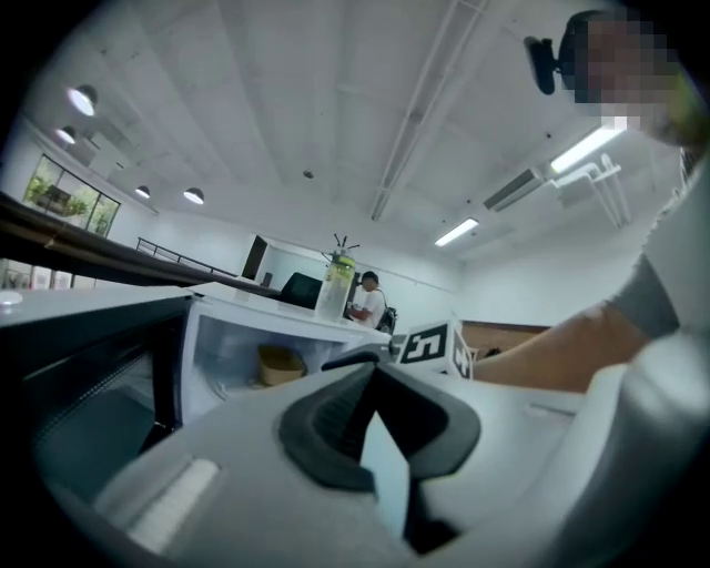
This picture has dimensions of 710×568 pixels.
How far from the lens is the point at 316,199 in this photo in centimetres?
435.2

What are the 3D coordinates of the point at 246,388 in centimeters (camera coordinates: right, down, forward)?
(-27.2, 25.5, 30.6)

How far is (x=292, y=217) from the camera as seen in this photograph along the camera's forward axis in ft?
13.932

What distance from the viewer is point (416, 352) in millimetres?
164

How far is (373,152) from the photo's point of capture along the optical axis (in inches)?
104.22

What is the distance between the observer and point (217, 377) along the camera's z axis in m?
0.290

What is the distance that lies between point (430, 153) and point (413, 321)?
385.9 centimetres

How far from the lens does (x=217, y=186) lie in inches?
154.33

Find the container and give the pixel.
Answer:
[280, 363]

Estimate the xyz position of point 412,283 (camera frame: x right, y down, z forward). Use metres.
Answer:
(1.354, 0.093, 4.511)

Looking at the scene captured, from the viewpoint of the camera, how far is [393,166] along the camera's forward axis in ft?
9.050

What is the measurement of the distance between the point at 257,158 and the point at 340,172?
6.876 feet

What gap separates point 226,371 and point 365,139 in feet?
11.148

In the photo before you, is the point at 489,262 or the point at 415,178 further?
the point at 489,262

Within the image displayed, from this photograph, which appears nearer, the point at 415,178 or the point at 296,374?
the point at 296,374

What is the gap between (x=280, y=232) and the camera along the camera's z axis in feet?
13.760

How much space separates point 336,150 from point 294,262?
12.245 ft

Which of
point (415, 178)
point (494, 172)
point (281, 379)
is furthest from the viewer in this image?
point (415, 178)
